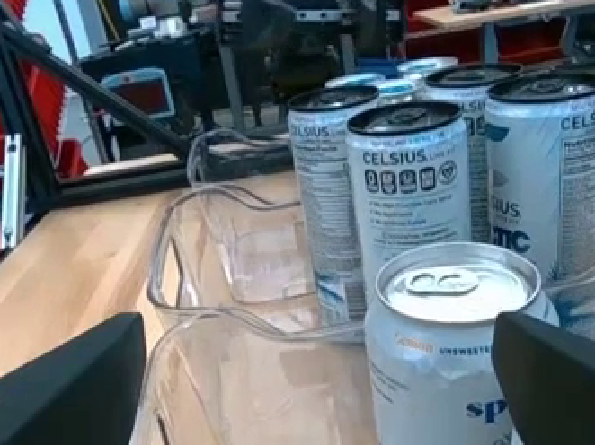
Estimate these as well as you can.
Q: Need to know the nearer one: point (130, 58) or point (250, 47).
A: Point (250, 47).
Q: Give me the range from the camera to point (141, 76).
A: Around 2699 mm.
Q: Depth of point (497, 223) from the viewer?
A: Around 310 mm.
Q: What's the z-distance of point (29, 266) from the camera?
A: Around 603 mm.
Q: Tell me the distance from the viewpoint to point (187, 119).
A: Around 2783 mm.
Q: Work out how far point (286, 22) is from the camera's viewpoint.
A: Around 490 mm.
